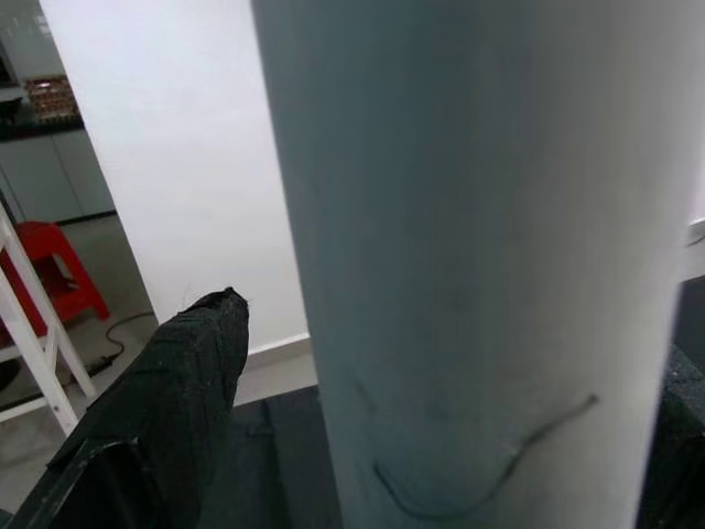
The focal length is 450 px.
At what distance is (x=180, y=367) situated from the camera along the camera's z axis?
0.233 ft

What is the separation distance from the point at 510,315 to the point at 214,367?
0.055m

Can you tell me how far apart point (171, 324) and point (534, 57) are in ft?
0.235

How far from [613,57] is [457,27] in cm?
2.1

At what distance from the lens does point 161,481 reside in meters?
0.063

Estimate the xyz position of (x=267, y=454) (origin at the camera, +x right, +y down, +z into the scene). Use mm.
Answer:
(-51, 114, 263)

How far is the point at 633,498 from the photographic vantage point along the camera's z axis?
62 millimetres

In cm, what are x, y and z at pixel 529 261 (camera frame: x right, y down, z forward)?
(1.8, 0.0, 4.5)

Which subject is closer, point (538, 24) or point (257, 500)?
point (538, 24)

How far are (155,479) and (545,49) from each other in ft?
0.243

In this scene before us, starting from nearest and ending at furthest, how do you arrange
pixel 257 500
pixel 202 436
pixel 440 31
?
pixel 440 31, pixel 202 436, pixel 257 500

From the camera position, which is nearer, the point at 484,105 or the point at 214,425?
the point at 484,105

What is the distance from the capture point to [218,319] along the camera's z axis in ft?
0.286

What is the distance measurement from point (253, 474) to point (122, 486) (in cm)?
21.3

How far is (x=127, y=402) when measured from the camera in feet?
0.211

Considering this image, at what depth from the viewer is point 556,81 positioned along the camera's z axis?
51 millimetres

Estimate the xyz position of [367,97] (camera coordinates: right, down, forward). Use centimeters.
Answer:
(0.2, -2.1, 5.6)

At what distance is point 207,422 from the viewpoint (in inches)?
3.04

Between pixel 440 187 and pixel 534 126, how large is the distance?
1.3 cm

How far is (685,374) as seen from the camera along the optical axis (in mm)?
60

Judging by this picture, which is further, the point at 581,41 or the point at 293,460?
the point at 293,460

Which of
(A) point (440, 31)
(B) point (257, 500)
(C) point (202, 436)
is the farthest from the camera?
(B) point (257, 500)

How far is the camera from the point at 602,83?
0.178ft
